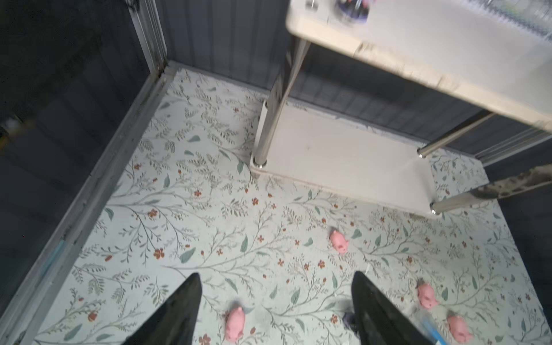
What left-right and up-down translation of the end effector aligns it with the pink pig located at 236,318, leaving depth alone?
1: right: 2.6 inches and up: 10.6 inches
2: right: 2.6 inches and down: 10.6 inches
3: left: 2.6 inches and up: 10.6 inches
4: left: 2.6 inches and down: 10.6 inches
4

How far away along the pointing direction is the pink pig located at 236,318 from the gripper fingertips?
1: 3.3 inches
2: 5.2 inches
2

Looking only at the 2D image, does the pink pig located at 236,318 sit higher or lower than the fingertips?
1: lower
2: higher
1

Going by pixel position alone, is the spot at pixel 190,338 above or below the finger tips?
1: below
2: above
1

